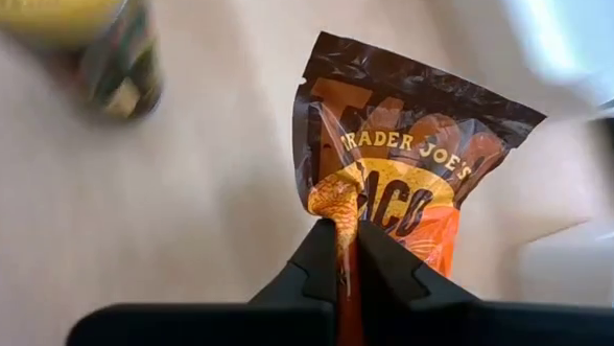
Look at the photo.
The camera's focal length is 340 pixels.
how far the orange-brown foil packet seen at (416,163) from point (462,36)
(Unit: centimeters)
19.4 cm
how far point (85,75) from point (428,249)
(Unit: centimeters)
14.0 cm
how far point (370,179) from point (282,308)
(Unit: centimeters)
7.4 cm
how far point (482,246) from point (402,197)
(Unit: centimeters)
17.7 cm
